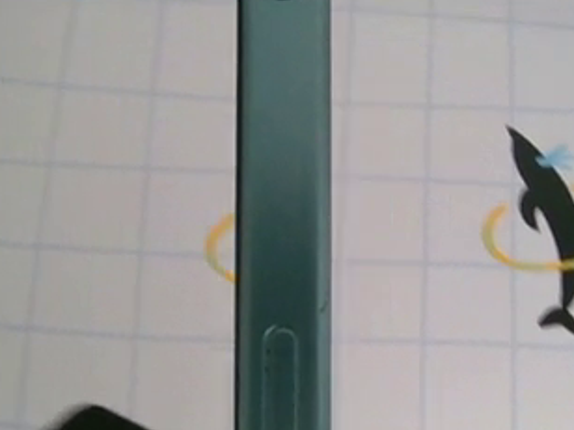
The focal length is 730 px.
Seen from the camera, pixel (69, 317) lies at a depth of 59.0 cm.
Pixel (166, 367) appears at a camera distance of 58.7 cm.
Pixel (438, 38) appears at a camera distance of 68.2 cm.
